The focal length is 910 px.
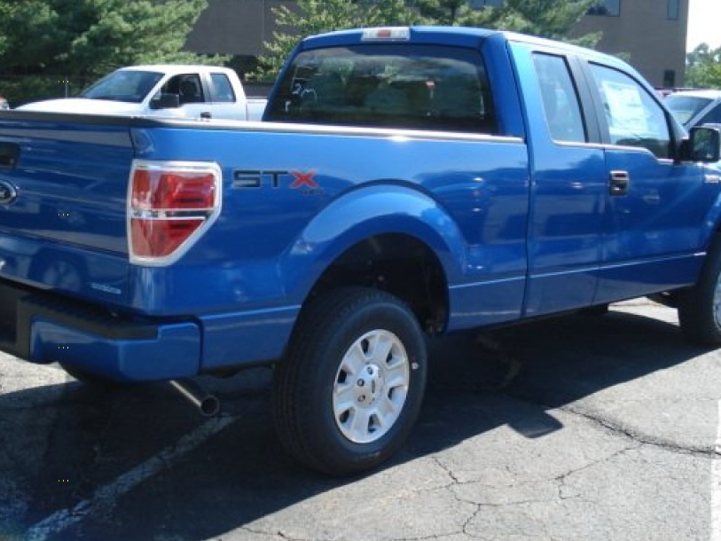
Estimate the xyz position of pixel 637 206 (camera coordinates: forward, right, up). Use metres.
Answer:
(5.57, 1.68, 0.39)

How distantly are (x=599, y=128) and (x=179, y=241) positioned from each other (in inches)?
120

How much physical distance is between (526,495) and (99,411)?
2.23 m

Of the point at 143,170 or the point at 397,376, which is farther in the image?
the point at 397,376

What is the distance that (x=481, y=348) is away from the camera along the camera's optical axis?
647cm

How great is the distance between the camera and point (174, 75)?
1452 centimetres

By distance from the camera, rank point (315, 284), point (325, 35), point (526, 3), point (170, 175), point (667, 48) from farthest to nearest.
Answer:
1. point (667, 48)
2. point (526, 3)
3. point (325, 35)
4. point (315, 284)
5. point (170, 175)

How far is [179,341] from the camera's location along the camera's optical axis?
3.30 meters

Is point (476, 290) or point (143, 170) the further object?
point (476, 290)

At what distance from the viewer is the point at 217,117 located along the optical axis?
14.0 meters

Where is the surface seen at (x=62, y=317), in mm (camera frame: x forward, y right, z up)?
(3393, -1119, -178)

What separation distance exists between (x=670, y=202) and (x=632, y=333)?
1569mm

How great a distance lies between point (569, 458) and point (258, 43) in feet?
128

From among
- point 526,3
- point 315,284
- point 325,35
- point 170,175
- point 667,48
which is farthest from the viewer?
point 667,48

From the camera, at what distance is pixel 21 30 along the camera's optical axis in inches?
957

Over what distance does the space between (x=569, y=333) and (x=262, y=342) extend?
13.2ft

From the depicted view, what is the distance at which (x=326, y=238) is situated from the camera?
3.69m

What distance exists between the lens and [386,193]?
3.94m

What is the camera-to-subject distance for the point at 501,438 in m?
4.66

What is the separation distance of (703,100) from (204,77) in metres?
7.65

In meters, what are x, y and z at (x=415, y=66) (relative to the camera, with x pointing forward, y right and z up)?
(5.06, 0.31, 1.14)

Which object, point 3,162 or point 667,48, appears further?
point 667,48

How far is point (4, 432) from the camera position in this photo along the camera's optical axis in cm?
438
